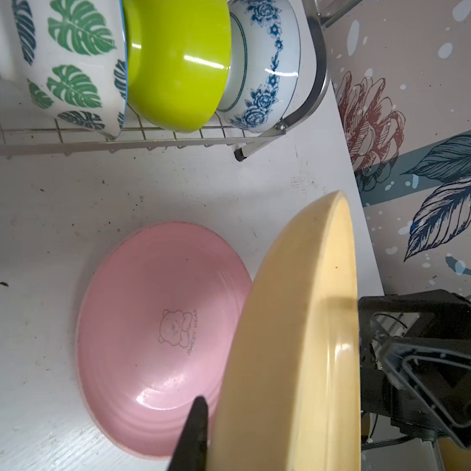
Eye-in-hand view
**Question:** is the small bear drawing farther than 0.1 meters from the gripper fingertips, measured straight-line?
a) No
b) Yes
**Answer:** b)

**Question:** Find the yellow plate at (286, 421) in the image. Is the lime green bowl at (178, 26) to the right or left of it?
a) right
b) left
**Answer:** b)

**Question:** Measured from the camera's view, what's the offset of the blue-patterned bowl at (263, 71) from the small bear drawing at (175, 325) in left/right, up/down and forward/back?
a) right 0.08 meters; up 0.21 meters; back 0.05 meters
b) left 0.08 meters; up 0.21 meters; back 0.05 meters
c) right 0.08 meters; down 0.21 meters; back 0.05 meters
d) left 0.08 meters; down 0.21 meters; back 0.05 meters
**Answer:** a)

